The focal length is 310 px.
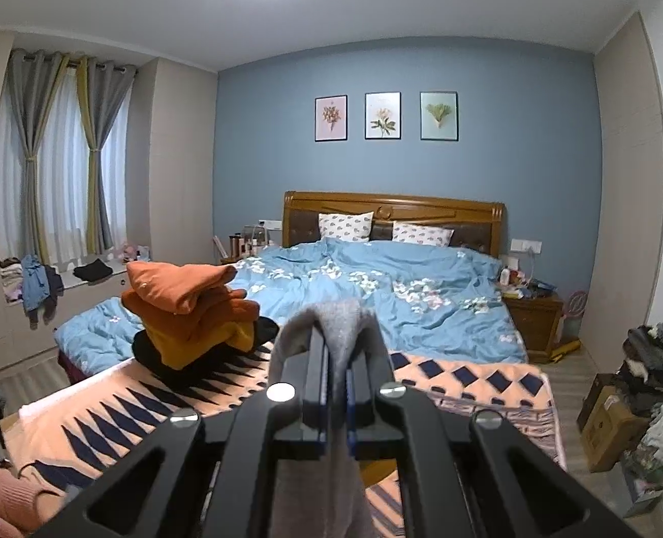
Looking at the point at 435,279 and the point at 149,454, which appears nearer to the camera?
the point at 149,454

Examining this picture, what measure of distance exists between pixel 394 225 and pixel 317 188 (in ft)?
2.602

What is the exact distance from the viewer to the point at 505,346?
3.168 feet

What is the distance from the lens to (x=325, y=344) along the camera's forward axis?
105 mm

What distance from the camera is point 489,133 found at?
77.91 inches

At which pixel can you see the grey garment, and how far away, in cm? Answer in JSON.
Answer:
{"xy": [332, 327], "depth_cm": 10.9}

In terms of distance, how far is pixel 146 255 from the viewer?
97.88 inches

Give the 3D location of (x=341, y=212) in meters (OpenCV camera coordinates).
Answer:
(0.078, -0.459, 2.512)

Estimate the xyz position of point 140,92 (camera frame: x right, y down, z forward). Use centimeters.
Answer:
(-182.4, -164.8, 220.5)

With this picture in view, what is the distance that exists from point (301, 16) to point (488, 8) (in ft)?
4.505

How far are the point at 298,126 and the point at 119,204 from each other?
1.885m

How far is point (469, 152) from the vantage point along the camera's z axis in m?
2.079

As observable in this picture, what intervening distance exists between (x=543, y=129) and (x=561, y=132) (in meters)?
0.152

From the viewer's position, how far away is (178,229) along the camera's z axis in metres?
2.773

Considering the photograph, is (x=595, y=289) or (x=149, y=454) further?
(x=595, y=289)

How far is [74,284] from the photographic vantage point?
1.799 meters

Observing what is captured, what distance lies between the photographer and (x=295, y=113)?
2.562 meters
